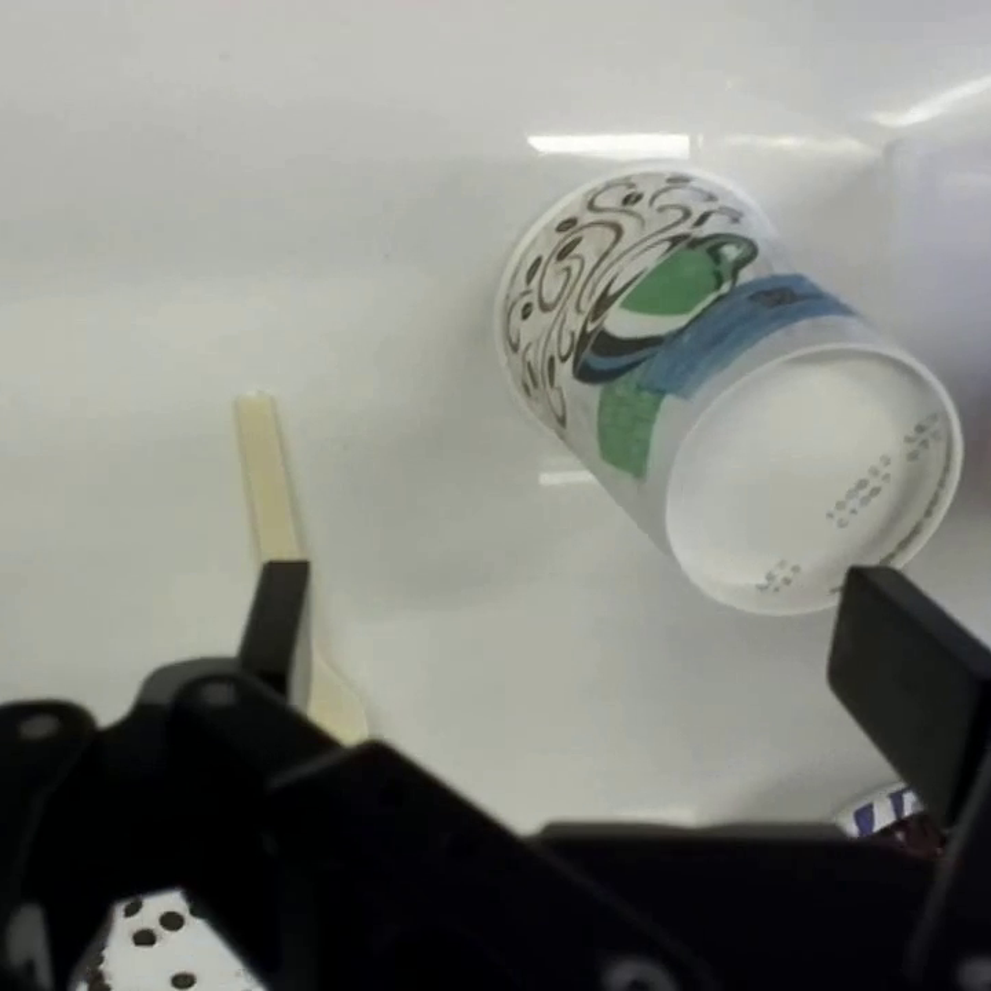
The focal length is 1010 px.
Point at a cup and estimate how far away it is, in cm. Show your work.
Location: (754, 421)
Endpoints: (613, 495), (826, 292)
Apparent size = √((826 − 613)² + (495 − 292)²) = 294 px
Actual size ≈ 5.9 cm
Depth = focal length × actual size ÷ apparent size = 1010 × 5.9 ÷ 294 = 20.3 cm
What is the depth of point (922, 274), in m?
0.300
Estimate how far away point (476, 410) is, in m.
0.311
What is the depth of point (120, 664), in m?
0.343
